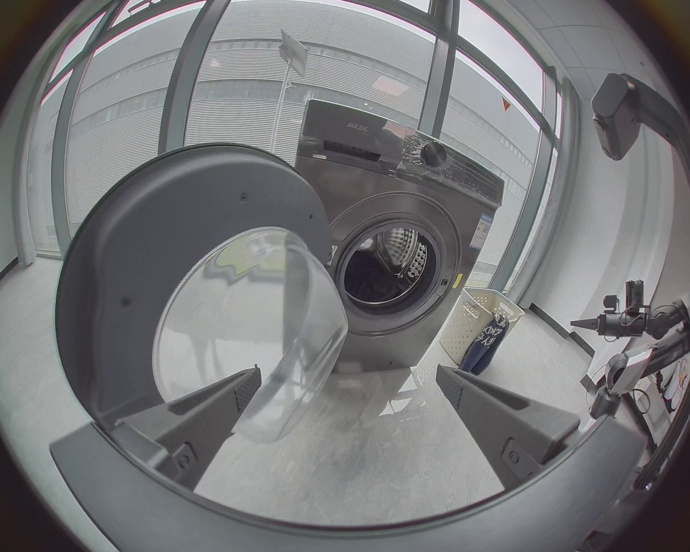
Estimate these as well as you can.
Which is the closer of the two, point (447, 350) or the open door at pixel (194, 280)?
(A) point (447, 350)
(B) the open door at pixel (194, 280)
(B) the open door at pixel (194, 280)
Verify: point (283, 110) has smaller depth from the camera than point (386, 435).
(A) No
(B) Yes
(A) No
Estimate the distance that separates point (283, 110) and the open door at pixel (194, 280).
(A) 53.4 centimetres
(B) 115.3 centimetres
(B) 115.3 centimetres
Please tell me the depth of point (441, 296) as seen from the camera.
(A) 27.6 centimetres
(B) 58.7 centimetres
(B) 58.7 centimetres
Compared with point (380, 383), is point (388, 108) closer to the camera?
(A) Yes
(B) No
(B) No
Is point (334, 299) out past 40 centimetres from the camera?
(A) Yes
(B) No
(B) No
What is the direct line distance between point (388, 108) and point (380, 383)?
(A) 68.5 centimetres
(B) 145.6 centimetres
(B) 145.6 centimetres
